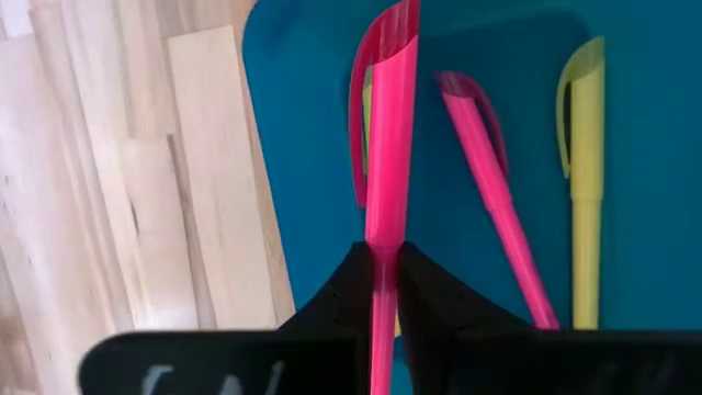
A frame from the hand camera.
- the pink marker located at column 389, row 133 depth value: 9cm
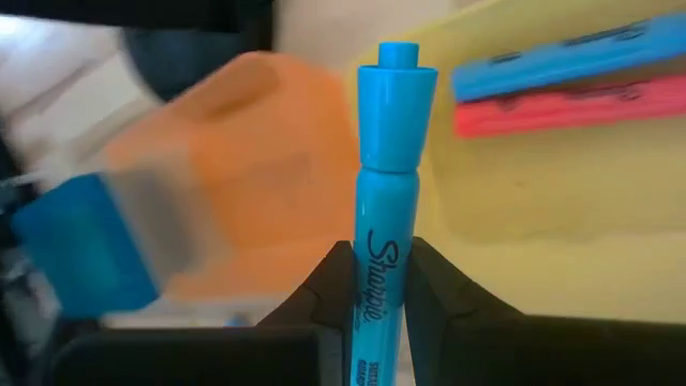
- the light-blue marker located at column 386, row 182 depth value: 8cm
